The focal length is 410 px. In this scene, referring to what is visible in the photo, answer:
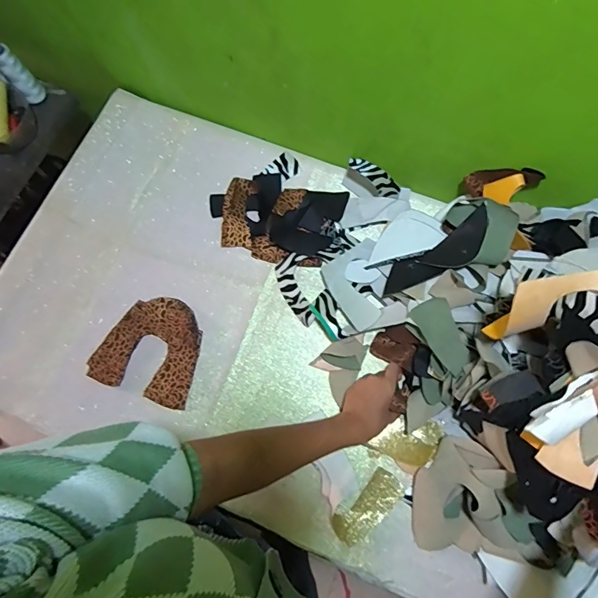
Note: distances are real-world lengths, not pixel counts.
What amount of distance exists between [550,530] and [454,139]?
0.548 m

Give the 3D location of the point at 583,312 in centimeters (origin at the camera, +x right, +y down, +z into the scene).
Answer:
(28.1, 1.3, 40.5)

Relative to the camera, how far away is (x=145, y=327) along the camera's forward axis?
2.185 ft

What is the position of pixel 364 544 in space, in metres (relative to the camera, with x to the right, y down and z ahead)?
(0.093, 0.350, 0.598)

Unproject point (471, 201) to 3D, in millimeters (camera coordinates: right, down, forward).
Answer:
(265, -151, 626)

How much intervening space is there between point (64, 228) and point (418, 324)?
0.622 m

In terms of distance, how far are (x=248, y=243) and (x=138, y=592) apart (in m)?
0.568

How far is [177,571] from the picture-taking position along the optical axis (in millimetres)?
245

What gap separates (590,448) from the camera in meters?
0.398

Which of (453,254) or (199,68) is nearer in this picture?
(453,254)

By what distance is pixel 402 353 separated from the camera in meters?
0.653

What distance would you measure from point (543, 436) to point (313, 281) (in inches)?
15.63

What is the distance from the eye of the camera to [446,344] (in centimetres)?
58.8

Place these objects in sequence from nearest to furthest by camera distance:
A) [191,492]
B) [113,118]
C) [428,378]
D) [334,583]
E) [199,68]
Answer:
1. [191,492]
2. [428,378]
3. [199,68]
4. [113,118]
5. [334,583]

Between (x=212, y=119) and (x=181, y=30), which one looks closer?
(x=181, y=30)

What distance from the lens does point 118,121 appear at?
78.4 centimetres

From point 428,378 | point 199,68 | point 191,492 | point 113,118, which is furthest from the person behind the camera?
point 113,118

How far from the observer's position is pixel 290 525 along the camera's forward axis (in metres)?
0.601

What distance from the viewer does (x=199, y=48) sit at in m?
0.663

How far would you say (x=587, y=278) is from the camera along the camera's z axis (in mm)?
398

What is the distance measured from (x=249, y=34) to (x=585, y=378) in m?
0.593

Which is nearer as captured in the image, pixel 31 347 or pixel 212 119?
pixel 31 347

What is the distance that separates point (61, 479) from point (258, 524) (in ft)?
1.376
